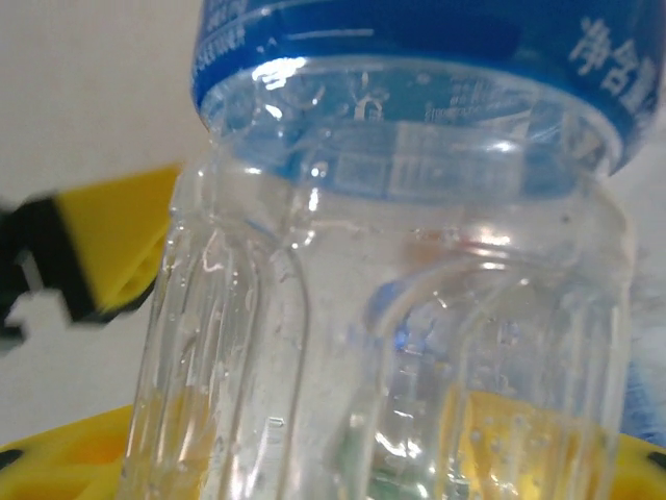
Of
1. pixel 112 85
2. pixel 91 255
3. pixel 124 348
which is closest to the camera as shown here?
pixel 91 255

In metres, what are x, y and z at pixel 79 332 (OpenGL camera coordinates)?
(-0.363, -0.114, -0.582)

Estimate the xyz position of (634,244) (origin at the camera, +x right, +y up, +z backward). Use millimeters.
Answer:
(313, 10, -421)

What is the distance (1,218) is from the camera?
0.166 meters

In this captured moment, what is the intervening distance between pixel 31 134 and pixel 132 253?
47.3 centimetres

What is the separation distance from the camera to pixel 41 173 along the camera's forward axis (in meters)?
0.519

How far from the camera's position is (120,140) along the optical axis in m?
0.583

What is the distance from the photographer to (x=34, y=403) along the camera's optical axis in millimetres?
554

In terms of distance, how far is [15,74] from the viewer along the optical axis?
0.487 m

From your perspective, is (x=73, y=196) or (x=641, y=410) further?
(x=641, y=410)

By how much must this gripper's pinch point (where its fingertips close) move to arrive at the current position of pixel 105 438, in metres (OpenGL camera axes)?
(-0.040, 0.004, 0.023)

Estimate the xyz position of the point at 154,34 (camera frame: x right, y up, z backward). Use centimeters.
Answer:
(-26.2, 32.1, -59.6)

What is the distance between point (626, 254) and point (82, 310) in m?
0.471

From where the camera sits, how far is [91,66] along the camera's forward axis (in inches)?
21.37

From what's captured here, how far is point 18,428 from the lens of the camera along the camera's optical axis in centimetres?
54.3

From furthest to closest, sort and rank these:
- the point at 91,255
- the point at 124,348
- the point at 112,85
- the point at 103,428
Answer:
1. the point at 124,348
2. the point at 112,85
3. the point at 91,255
4. the point at 103,428

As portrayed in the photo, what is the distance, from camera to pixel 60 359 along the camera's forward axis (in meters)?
0.569

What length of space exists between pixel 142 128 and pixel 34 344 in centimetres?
33.3

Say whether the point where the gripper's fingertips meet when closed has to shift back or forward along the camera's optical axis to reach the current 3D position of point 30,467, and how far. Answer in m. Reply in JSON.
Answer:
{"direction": "back", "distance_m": 0.034}

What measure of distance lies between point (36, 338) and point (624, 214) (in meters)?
0.738

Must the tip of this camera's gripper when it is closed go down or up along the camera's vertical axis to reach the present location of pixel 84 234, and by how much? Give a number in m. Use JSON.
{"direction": "up", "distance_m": 0.044}

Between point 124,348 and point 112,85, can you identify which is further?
point 124,348

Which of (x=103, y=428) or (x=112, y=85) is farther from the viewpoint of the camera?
(x=112, y=85)

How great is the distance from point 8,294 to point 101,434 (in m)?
0.123

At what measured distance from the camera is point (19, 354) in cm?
53.2

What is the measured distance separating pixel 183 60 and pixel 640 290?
0.673m

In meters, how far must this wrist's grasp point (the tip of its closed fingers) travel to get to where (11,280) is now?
0.144
